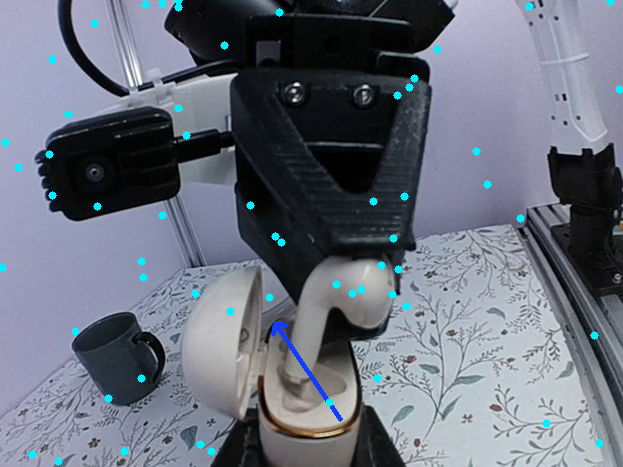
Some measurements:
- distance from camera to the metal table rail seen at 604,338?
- Depth: 26.9 cm.
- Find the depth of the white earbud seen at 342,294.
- 6.8 cm, roughly.
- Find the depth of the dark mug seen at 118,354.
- The depth is 36.1 cm.
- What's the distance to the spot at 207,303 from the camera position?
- Somewhere near 7.3 cm.
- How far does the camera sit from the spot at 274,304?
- I'd say 48.3 cm.
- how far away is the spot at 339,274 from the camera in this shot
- Close to 6.8 cm.
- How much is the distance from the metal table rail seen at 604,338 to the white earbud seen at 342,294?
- I'd say 35.1 cm.
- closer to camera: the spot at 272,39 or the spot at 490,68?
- The spot at 272,39 is in front.
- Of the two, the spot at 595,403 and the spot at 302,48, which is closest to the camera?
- The spot at 302,48 is closest.
